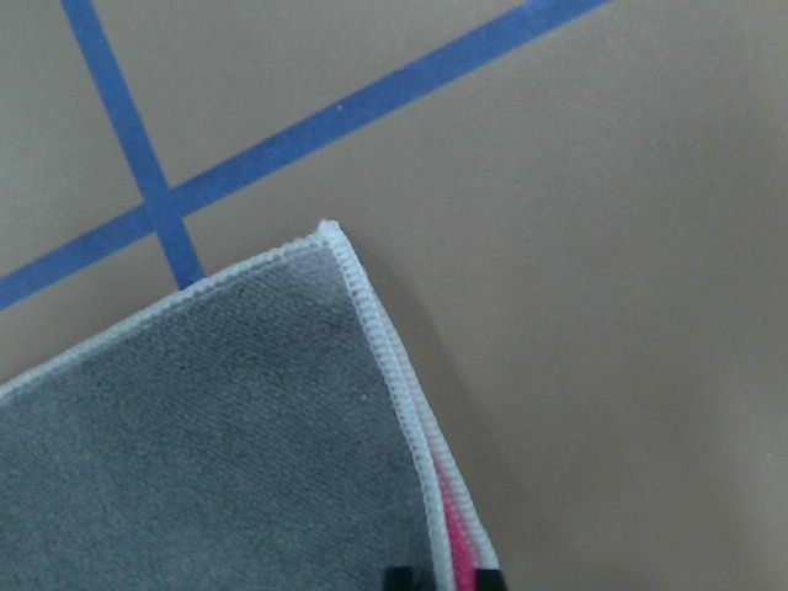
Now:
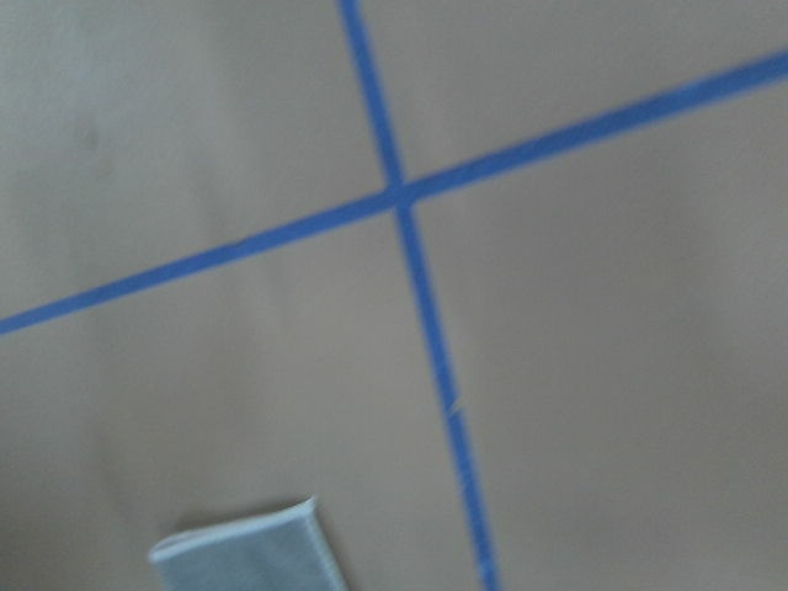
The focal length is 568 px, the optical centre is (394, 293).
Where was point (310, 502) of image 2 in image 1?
out of view
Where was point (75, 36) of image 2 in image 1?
out of view
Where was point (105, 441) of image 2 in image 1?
out of view
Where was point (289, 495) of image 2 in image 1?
out of view
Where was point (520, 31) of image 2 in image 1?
out of view
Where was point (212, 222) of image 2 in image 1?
out of view
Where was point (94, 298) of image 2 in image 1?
out of view
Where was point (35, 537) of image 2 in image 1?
out of view
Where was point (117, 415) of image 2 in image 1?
out of view
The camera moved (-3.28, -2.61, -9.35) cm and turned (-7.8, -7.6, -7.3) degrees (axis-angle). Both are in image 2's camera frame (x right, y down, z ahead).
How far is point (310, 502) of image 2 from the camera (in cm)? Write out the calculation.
In image 1: out of view, so can't triangulate
Estimated depth: about 31.0 cm
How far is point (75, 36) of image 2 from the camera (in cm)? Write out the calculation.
In image 1: out of view, so can't triangulate
Estimated depth: about 32.6 cm
